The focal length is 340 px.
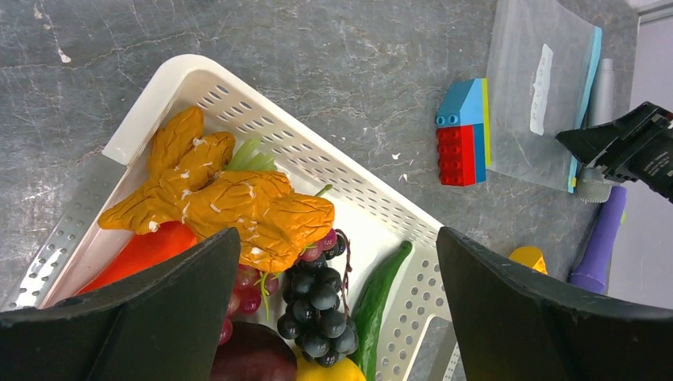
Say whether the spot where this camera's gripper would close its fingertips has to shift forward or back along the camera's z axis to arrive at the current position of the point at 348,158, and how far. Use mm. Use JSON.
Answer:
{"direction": "forward", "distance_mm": 67}

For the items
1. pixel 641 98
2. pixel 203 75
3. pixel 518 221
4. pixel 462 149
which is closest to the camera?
pixel 203 75

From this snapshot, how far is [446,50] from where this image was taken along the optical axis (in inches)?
14.82

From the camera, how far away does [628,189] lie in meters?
0.689

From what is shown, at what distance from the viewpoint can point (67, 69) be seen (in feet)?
0.664

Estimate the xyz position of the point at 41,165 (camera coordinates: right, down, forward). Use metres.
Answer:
(-0.176, -0.015, 0.199)

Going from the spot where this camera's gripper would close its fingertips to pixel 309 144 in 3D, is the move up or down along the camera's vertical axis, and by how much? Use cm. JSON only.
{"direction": "up", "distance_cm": 4.7}

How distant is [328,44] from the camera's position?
29.7cm

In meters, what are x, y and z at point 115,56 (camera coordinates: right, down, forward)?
(-0.143, -0.085, 0.215)

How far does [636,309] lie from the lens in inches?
2.38

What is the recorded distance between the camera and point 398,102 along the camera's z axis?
13.58 inches

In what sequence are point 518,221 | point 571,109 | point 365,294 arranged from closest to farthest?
point 365,294
point 518,221
point 571,109

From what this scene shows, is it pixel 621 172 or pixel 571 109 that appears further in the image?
pixel 571 109

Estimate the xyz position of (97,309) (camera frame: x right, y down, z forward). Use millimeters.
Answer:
(-47, 23, 65)

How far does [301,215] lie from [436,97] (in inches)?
9.37

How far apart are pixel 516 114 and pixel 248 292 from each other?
412 mm

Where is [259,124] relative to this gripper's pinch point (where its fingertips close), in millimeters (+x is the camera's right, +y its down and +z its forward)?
(-50, -61, 66)

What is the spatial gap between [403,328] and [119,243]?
25.1 cm

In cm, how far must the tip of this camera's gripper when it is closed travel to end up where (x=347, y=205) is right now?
16.5

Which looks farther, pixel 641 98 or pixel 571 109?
pixel 641 98

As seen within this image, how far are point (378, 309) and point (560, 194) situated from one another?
406 mm

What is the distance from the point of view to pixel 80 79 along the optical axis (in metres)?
0.206

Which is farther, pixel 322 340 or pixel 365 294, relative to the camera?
pixel 365 294

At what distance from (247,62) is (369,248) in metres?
0.195

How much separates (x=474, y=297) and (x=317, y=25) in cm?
25.9

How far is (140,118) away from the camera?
15.3 centimetres

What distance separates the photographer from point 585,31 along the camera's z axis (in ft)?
1.796
